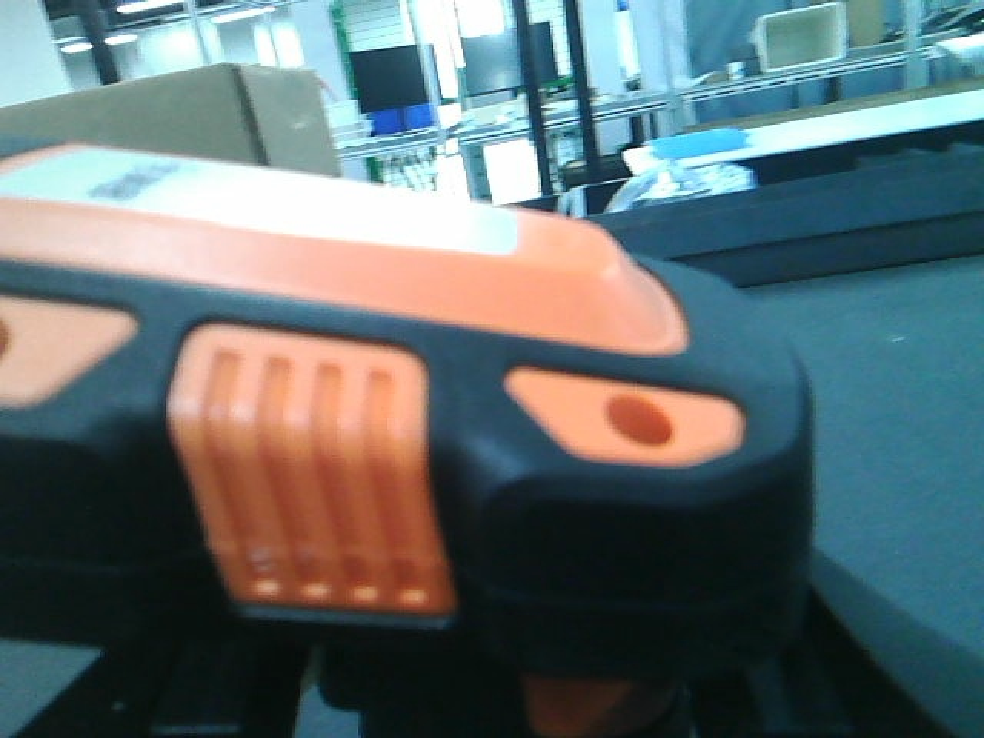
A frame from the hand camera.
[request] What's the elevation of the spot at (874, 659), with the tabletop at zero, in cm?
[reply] It's 18.3 centimetres up.
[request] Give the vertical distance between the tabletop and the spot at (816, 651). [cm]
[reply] Its height is 17.8 centimetres.
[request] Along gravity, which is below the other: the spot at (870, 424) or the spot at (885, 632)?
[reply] It's the spot at (870, 424).
